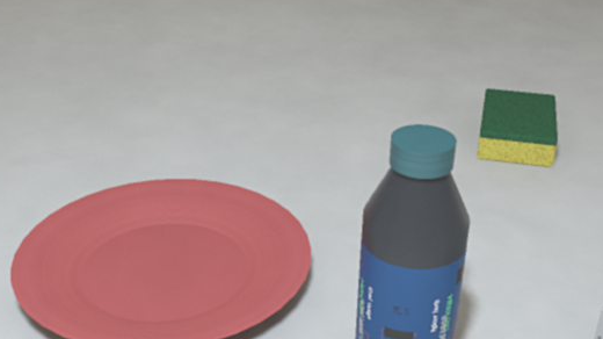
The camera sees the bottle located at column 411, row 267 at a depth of 384 mm.
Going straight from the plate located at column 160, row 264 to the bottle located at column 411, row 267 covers 195 mm.
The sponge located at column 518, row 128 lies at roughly 649 mm from the camera.
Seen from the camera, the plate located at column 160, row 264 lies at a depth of 517 mm.
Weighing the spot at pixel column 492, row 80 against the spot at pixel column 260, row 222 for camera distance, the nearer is the spot at pixel column 260, row 222.
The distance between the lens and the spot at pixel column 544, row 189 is 616 mm.
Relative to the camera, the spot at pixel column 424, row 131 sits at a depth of 386 mm.
